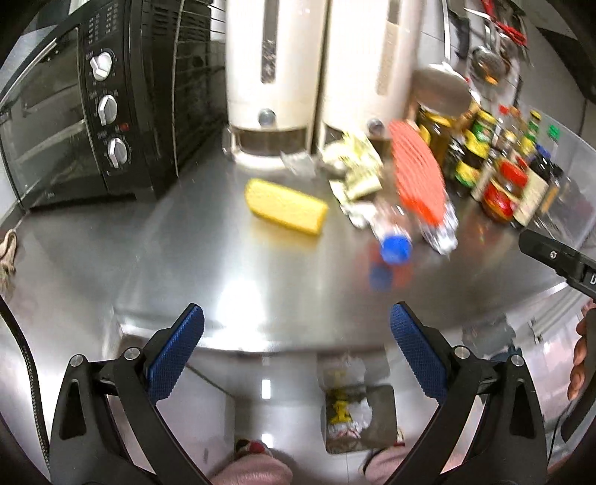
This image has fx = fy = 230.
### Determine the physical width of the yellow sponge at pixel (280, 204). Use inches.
Around 1.7 in, I'd say.

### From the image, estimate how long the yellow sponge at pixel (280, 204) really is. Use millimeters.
around 97 mm

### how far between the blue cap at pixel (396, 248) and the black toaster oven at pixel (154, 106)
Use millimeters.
It comes to 346 mm.

